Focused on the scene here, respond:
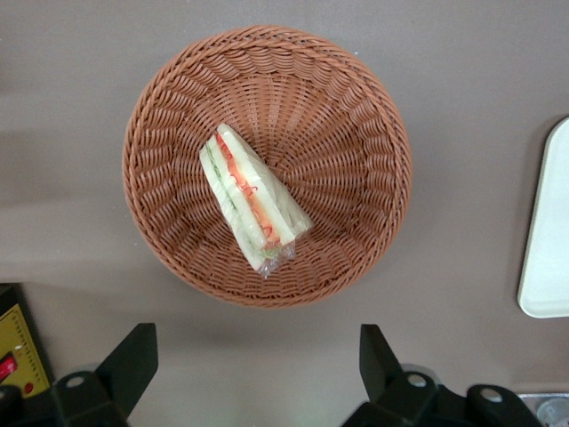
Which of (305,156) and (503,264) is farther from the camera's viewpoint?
(503,264)

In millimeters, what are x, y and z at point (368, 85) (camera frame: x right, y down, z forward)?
(74, -119, 310)

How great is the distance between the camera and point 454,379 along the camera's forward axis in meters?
0.511

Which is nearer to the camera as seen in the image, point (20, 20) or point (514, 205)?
point (20, 20)

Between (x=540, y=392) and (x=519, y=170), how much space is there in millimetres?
360

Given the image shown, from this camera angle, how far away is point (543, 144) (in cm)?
38.4

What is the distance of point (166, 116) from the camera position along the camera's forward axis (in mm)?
347

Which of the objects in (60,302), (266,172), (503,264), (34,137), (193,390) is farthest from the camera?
(193,390)

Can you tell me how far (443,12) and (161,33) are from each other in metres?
0.283

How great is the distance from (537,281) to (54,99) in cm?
62.2

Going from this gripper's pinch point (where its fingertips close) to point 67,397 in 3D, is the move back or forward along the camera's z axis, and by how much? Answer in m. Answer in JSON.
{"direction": "back", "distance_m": 0.067}

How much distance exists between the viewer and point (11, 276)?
45.6 cm

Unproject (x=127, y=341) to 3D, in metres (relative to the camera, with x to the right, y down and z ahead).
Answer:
(-0.060, 0.046, 0.128)

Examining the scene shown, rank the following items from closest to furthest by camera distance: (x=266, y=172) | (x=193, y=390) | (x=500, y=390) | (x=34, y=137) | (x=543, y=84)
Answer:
1. (x=500, y=390)
2. (x=266, y=172)
3. (x=543, y=84)
4. (x=34, y=137)
5. (x=193, y=390)

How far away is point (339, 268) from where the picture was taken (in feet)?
1.303

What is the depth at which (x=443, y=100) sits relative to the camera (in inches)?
14.51

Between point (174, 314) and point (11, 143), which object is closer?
point (11, 143)

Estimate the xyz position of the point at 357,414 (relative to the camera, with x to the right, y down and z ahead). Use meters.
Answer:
(0.017, 0.048, 0.083)

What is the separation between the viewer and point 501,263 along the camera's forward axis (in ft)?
1.443

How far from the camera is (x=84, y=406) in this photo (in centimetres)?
9.2

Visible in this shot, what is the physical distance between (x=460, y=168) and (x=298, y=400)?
0.409 m

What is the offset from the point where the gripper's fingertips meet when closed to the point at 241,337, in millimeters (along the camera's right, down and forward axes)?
(-53, 117, 325)

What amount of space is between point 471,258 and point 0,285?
61.4cm

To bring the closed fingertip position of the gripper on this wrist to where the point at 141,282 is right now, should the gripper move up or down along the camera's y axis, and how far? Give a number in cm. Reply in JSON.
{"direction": "down", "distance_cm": 3.3}

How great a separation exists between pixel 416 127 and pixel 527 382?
0.427 m

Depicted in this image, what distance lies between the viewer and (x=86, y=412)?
0.280 feet

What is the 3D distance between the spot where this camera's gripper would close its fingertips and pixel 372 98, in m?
0.236
